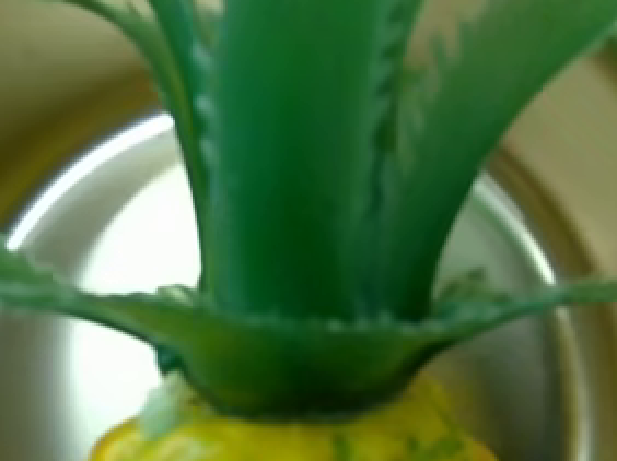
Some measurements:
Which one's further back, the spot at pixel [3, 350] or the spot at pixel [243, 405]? the spot at pixel [3, 350]
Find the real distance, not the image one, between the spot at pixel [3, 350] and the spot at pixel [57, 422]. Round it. 2 centimetres
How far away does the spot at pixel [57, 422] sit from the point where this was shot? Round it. 16 centimetres
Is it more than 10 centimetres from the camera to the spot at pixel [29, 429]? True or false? true
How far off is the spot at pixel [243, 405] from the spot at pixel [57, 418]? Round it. 9 centimetres
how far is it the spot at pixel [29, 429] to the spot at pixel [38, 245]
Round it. 3 centimetres
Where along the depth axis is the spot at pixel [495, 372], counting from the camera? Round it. 15 centimetres
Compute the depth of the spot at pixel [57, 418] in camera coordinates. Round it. 16 centimetres
